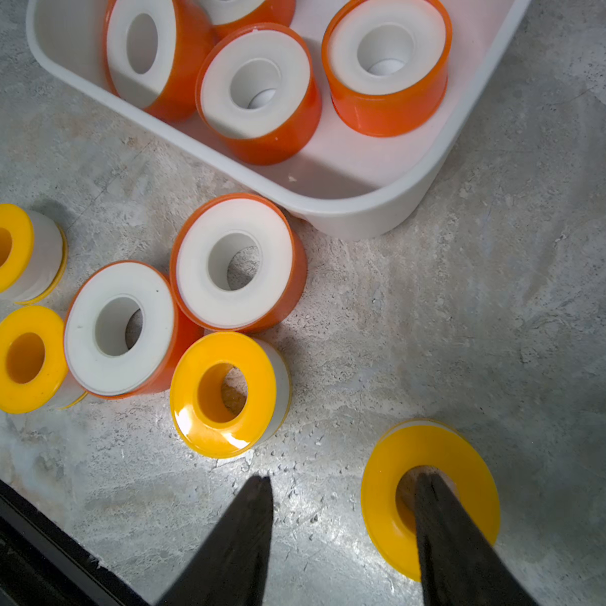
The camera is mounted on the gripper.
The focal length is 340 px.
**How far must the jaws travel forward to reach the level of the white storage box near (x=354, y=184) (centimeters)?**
14.4

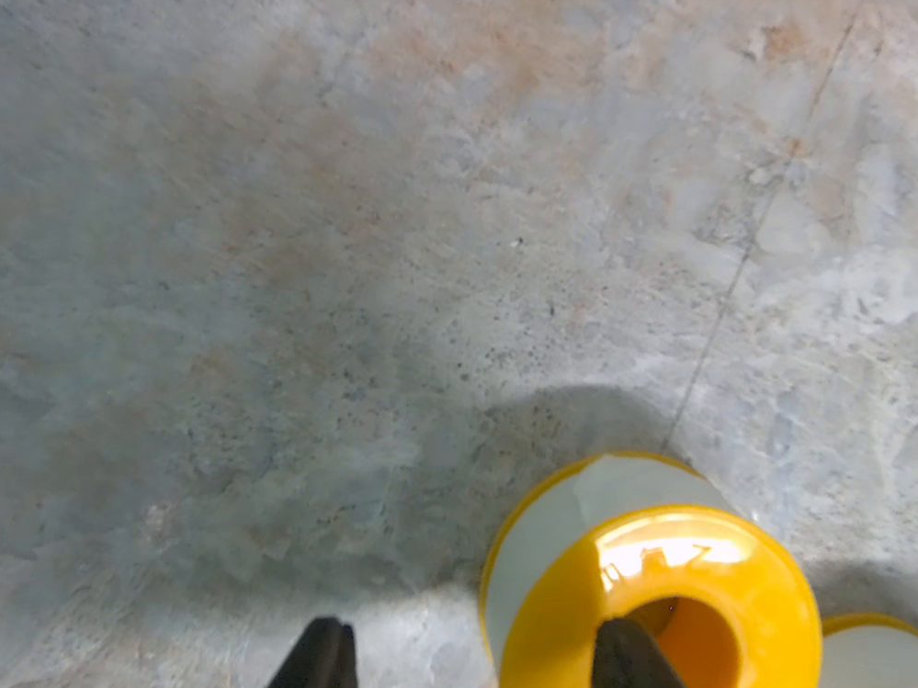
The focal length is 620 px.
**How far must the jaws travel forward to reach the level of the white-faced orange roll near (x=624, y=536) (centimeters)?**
0.6

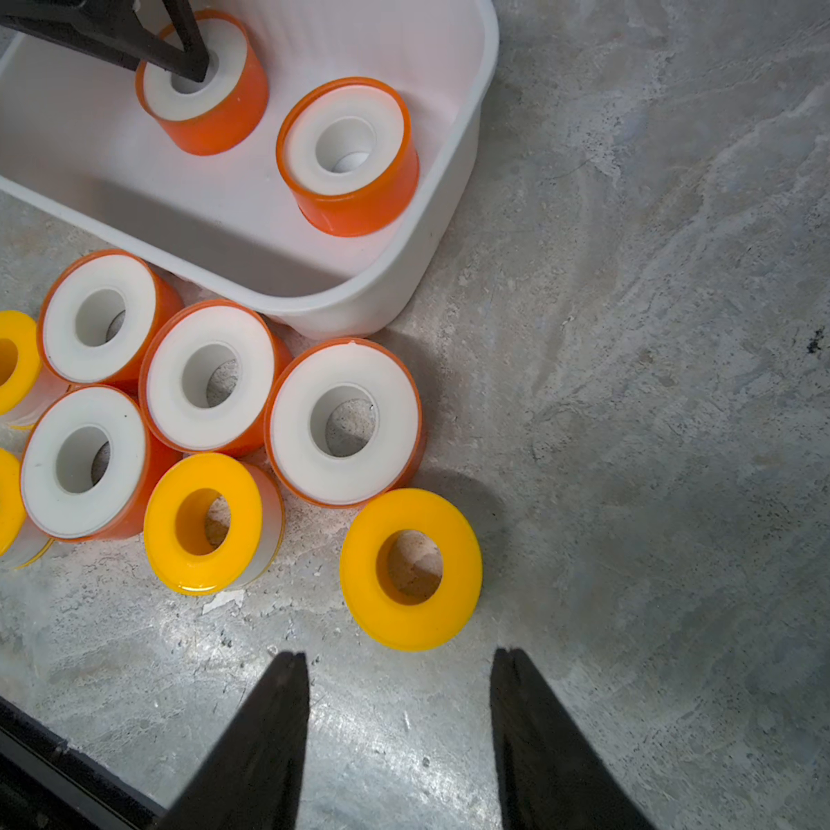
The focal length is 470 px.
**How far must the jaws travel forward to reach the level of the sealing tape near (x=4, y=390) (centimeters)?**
15.8

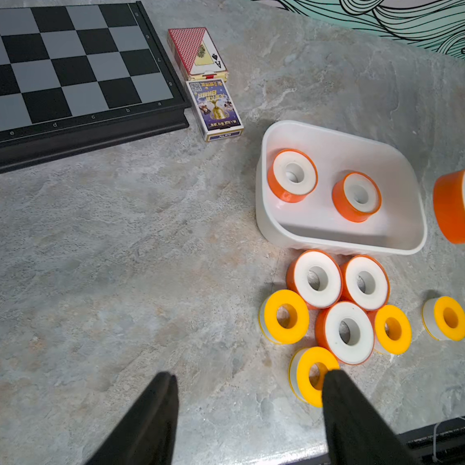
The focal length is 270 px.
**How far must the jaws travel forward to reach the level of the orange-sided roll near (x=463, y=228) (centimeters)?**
16.9

